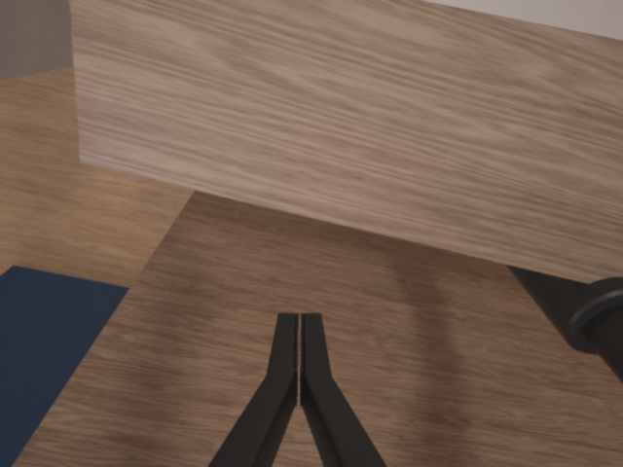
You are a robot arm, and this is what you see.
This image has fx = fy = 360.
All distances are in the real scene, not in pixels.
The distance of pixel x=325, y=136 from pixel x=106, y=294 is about 1422 mm.
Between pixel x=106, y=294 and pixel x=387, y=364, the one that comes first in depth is pixel x=387, y=364.
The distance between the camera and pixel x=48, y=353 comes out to 1141 mm.
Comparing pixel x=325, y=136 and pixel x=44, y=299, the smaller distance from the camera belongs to pixel x=325, y=136.
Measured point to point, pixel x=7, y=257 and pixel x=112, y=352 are 1342 mm apart.
